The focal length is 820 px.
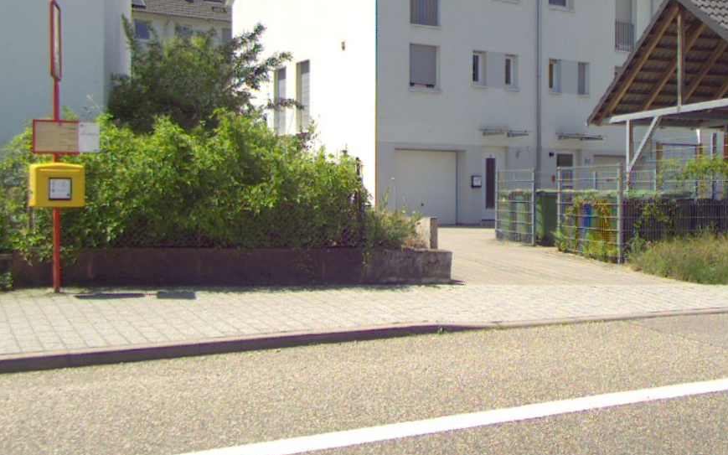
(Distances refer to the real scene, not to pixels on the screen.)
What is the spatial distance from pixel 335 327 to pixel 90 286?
3.26 metres

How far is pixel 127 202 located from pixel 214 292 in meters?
1.34

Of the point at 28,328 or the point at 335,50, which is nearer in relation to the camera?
the point at 28,328

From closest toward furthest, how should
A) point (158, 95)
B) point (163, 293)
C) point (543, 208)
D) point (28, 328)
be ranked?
point (28, 328) < point (163, 293) < point (158, 95) < point (543, 208)

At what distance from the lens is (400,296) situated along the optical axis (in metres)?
9.10

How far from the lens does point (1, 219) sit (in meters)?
9.45

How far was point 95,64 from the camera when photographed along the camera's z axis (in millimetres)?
11626

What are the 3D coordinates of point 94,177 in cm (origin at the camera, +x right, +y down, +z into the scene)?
(-302, -55, 936)

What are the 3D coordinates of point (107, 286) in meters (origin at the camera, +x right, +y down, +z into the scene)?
(-2.80, 0.62, 9.19)

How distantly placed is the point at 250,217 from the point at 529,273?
4042 millimetres

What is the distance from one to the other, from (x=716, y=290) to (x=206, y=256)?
6.36 metres

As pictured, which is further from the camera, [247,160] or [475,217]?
[475,217]

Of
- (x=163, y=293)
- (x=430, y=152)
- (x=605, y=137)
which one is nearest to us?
(x=163, y=293)

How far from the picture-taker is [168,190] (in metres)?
9.38

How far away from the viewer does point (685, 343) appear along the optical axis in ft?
24.5

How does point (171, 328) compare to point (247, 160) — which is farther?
point (247, 160)

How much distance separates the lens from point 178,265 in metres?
9.46

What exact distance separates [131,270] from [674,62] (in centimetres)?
1091

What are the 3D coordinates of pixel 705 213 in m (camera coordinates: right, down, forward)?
(5.65, -0.23, 13.42)

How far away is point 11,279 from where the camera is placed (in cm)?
905

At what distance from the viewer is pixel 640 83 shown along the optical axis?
17634 millimetres

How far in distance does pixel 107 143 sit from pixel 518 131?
691 inches

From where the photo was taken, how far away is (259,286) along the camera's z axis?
9286 millimetres
